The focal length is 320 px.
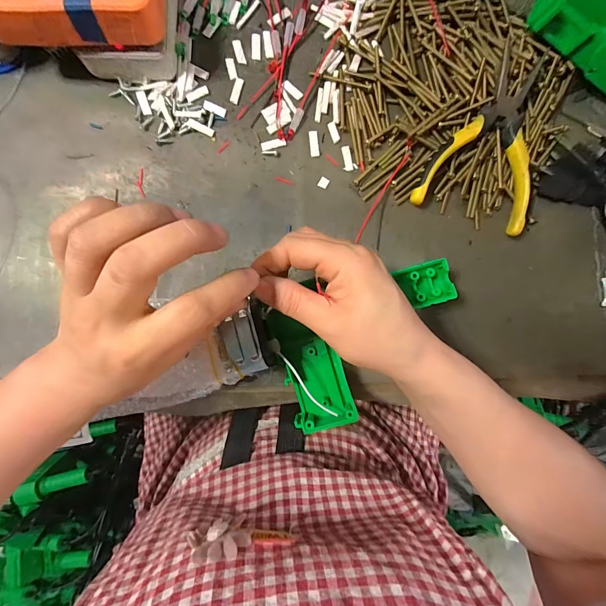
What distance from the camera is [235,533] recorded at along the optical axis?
0.596 ft

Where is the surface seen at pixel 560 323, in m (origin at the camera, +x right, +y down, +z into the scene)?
(0.233, 0.019, 0.292)

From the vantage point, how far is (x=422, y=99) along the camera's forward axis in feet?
0.92

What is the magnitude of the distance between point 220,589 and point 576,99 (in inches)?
18.33

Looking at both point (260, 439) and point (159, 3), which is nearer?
point (159, 3)

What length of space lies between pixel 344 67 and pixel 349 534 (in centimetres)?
37.0

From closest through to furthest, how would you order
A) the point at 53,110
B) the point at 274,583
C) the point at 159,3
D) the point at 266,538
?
1. the point at 274,583
2. the point at 266,538
3. the point at 159,3
4. the point at 53,110

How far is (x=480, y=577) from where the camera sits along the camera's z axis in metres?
0.18

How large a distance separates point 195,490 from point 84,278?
0.20 m

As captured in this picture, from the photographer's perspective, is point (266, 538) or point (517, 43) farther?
point (517, 43)

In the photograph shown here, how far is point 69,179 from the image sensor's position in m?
0.27

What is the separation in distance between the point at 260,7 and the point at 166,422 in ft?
1.53

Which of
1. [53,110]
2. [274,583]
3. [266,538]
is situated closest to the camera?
[274,583]

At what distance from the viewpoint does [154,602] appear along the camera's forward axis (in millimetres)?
152

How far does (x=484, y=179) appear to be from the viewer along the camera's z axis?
0.942 ft

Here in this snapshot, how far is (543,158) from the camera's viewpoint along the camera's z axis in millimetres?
291

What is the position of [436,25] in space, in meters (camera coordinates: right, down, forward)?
(0.116, -0.241, 0.278)

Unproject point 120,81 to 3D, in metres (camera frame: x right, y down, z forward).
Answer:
(-0.158, -0.191, 0.273)

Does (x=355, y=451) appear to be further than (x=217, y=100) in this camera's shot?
Yes

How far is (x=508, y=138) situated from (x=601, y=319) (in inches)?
7.15

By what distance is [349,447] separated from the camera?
325 millimetres

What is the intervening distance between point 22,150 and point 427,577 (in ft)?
1.39

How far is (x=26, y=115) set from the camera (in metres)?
0.27
